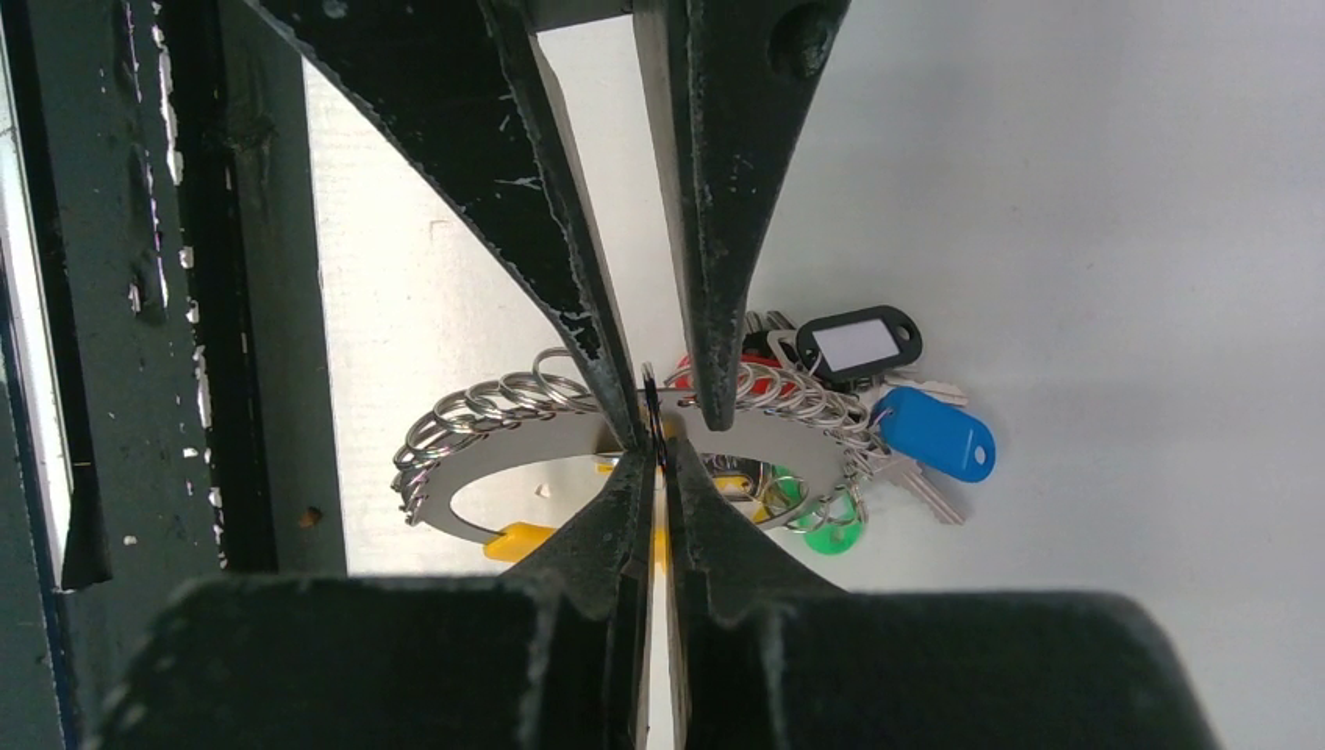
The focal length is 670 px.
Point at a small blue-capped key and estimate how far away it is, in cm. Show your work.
Position in the image: (932, 430)
Edge pixels: (922, 461), (948, 405)
Apparent size = √((948 − 922)² + (461 − 405)²) = 62 px
Actual size ≈ 2.0 cm
Distance from the camera = focal length × actual size / apparent size = 670 × 2.0 / 62 = 21.6 cm
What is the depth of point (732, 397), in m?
0.123
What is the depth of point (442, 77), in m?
0.067
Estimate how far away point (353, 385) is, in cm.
22.7
